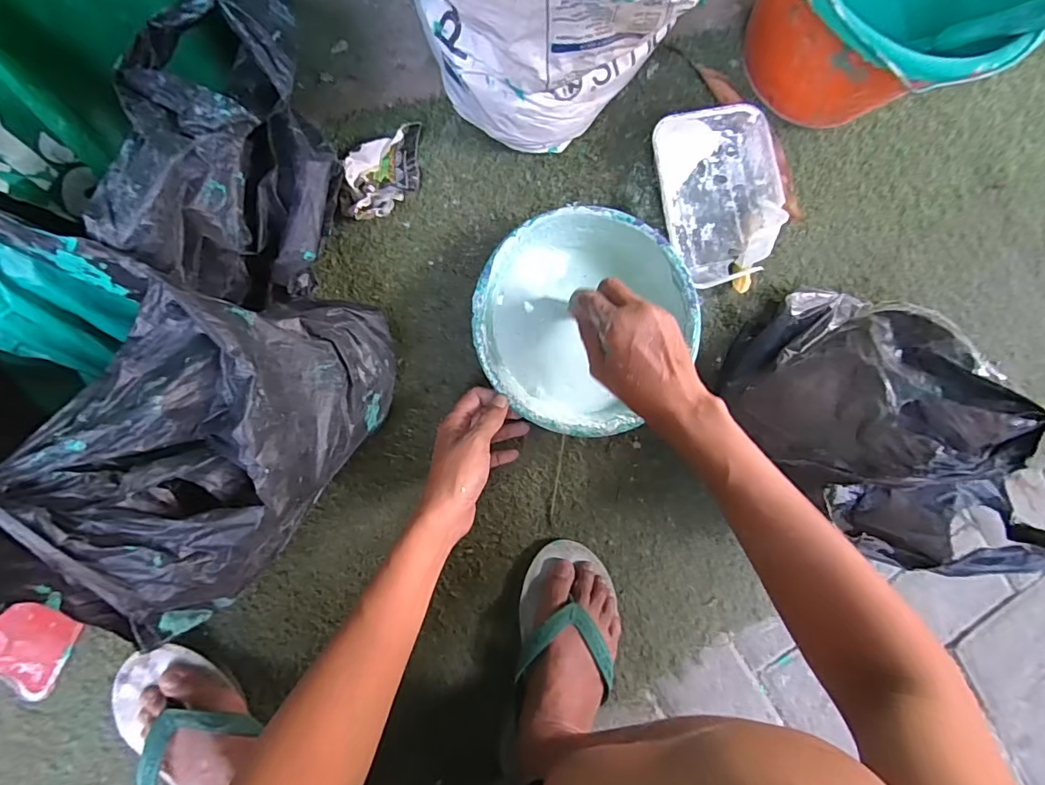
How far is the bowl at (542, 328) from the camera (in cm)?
48.0
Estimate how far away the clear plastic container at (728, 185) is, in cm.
50.5
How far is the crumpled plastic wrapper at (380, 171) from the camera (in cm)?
46.4
